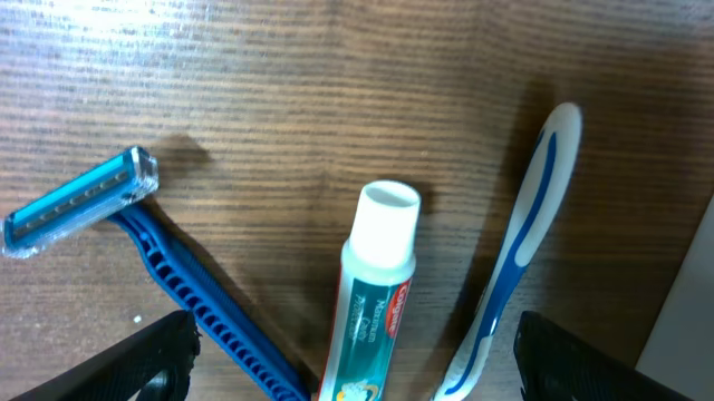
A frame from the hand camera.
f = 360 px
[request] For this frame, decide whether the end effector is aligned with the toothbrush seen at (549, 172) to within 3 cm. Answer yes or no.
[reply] no
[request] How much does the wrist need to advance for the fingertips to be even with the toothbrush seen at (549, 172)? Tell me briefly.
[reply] 2.3 cm ahead.
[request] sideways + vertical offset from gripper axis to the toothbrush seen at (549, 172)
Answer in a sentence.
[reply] You'd move 5.4 cm right and 3.6 cm up.
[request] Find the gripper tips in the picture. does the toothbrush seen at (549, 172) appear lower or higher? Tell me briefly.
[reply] In the picture, the toothbrush seen at (549, 172) appears higher than the gripper tips.
